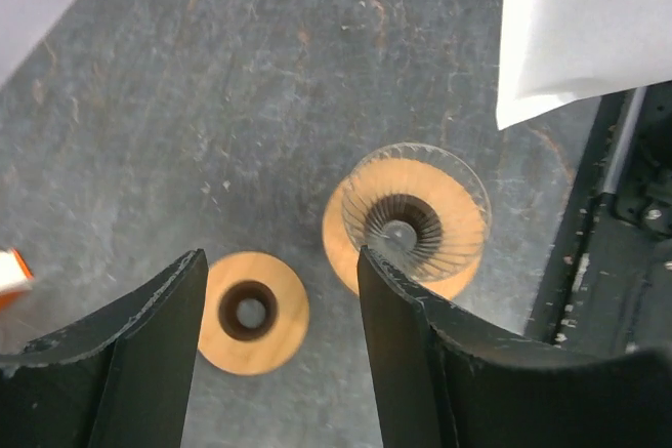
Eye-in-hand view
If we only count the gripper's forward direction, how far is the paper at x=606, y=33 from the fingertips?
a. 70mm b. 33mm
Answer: a.
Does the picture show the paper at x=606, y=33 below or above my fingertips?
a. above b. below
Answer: a.
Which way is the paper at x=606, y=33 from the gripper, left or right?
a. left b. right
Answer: b.
